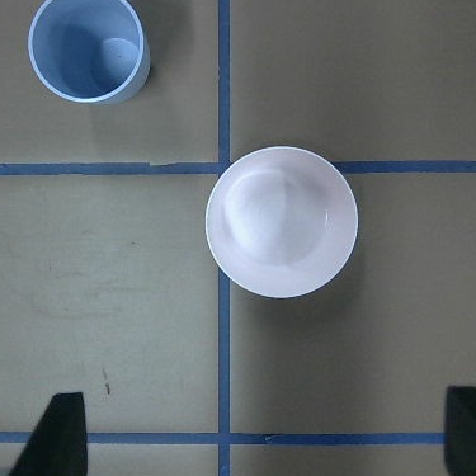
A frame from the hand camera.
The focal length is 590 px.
Q1. What's the offset between my fingertips and the blue cup at <89, 52>, per axis of my own frame?
(a) left: 121 mm / down: 135 mm / forward: 351 mm
(b) right: 121 mm / up: 135 mm / forward: 351 mm
(c) right: 121 mm / down: 135 mm / forward: 351 mm
(d) left: 121 mm / up: 135 mm / forward: 351 mm
A1. (d) left: 121 mm / up: 135 mm / forward: 351 mm

